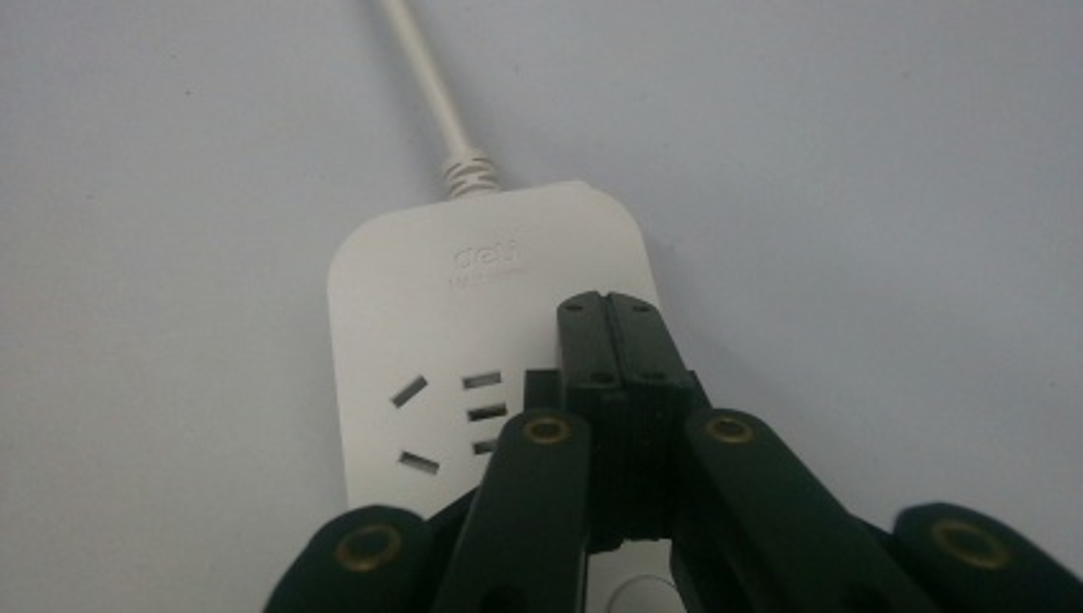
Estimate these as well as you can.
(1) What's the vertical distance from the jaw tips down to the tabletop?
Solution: 29 millimeters.
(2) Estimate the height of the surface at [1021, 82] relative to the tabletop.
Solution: 0 millimeters.
